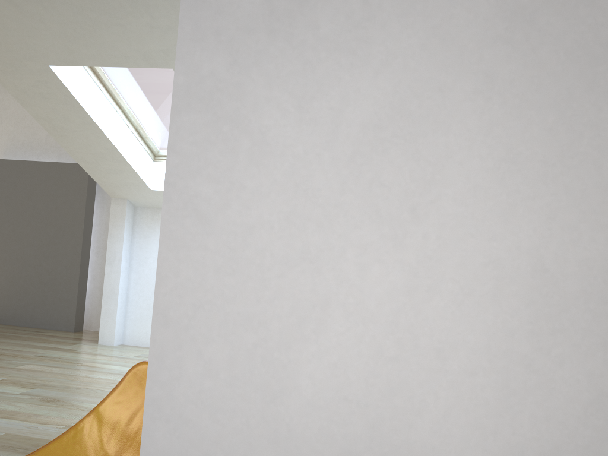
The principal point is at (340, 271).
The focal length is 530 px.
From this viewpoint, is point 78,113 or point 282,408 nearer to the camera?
point 282,408

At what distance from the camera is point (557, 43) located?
253mm

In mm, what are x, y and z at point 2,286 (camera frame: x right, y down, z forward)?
(-4577, 200, 7140)

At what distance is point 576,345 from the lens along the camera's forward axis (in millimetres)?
248

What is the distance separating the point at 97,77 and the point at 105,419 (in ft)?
14.0

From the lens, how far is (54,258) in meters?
7.03

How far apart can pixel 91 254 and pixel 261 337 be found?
7.82m

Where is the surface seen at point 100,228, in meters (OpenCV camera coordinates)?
(-3.32, -0.60, 7.29)

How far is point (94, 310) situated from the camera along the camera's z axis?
7.27m

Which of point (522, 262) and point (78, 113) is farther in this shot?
point (78, 113)

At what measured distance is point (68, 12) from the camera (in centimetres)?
363

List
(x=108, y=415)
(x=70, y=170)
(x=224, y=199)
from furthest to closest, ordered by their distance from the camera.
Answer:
1. (x=70, y=170)
2. (x=108, y=415)
3. (x=224, y=199)

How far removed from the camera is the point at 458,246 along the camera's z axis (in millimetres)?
258

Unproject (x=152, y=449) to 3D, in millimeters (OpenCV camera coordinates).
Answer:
(-100, 94, 279)

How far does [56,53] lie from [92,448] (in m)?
3.71

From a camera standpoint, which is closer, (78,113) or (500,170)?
(500,170)

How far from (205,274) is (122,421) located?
1.33 meters

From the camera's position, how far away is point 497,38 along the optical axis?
258 millimetres

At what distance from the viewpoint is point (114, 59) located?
4.00 m

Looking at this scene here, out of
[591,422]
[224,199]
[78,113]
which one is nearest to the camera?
[591,422]

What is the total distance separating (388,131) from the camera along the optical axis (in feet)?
0.87

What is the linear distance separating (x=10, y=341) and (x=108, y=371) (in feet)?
6.55
